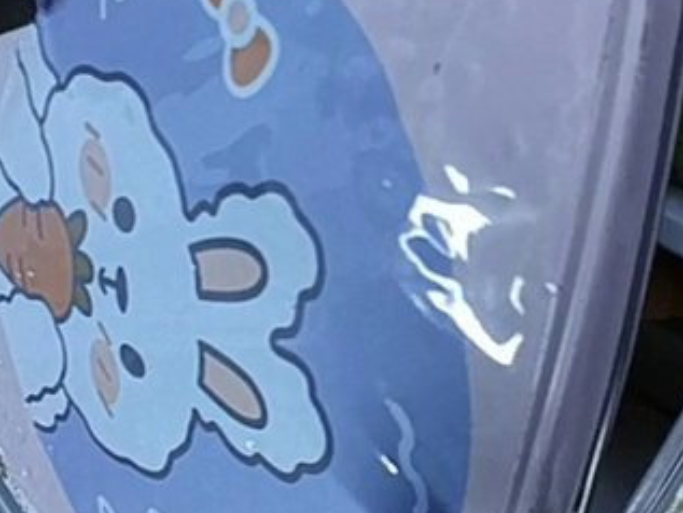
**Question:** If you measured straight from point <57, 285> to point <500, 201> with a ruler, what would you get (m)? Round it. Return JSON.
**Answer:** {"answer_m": 0.13}

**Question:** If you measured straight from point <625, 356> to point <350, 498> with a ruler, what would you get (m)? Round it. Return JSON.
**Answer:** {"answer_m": 0.05}

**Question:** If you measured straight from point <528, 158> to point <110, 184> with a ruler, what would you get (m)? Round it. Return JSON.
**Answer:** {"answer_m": 0.10}

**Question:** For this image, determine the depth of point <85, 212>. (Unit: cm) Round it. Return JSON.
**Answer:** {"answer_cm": 16}

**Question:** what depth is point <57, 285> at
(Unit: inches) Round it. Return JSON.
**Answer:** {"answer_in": 7}

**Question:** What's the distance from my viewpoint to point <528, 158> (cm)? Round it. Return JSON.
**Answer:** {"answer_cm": 8}

